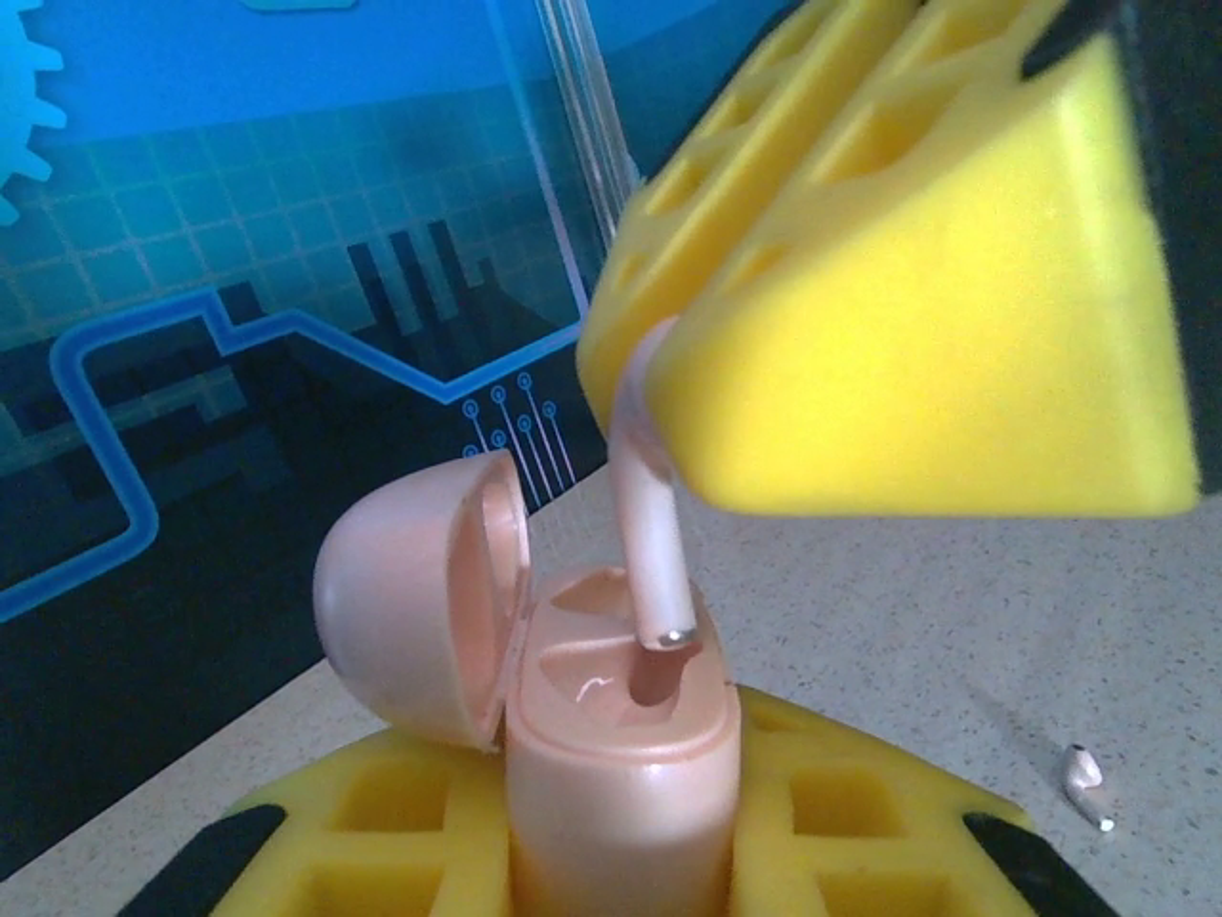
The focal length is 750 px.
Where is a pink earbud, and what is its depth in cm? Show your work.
Position in the image: (650, 526)
Endpoints: (638, 345), (661, 650)
Size in the image = sqrt((661 - 638)^2 + (650 - 345)^2) = 306 px
Real size: about 2.8 cm
Depth = focal length * real size / size in the image = 750 * 2.8 / 306 = 6.9 cm
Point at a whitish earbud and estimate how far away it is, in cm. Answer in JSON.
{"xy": [1087, 784], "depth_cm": 28.9}
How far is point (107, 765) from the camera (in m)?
0.488
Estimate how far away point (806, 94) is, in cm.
7.9
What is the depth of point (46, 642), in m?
0.467
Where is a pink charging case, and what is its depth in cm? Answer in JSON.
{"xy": [621, 767], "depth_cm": 5.3}
